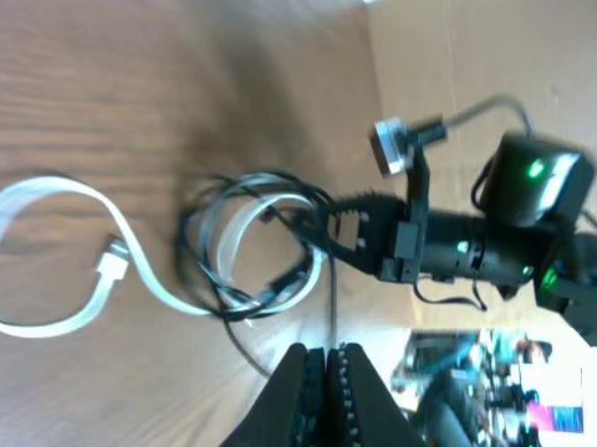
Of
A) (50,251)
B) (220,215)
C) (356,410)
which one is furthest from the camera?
(220,215)

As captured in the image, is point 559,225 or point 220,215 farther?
point 220,215

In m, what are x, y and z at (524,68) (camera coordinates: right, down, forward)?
(0.472, -0.324, 0.808)

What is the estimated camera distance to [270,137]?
1.642 feet

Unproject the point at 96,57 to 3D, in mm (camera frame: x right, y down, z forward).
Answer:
(-146, -120, 301)

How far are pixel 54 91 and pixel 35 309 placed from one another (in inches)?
5.48

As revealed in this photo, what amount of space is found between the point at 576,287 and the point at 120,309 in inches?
13.09

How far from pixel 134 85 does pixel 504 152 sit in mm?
290

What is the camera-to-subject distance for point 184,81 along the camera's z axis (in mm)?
378

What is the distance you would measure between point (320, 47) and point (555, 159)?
48.3 cm

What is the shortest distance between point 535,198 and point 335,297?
15.19 inches

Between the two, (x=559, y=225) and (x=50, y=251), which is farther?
(x=559, y=225)

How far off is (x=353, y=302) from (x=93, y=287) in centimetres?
47.9

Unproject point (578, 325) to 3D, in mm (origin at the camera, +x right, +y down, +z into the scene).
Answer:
(214, 78, 291)

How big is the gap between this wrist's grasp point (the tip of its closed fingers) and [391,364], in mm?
818

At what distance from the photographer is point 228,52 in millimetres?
440

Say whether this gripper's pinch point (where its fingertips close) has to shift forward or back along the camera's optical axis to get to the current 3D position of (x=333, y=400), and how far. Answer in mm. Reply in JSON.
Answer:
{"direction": "back", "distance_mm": 20}

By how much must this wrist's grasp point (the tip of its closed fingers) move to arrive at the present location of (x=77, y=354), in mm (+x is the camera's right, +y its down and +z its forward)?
(-148, 51, 174)

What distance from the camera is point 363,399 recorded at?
6.6 cm

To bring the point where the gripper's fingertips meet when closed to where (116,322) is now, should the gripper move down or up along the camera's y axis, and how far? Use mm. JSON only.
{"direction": "down", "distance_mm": 36}

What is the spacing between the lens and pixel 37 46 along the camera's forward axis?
0.265 meters

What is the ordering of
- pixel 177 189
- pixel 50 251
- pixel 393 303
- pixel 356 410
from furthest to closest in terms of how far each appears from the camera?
pixel 393 303 → pixel 177 189 → pixel 50 251 → pixel 356 410

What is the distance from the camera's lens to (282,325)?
48.7 cm

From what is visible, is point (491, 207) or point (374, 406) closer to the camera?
point (374, 406)

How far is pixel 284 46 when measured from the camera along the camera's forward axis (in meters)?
0.552

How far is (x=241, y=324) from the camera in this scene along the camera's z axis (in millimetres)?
418

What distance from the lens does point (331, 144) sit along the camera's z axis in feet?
2.181
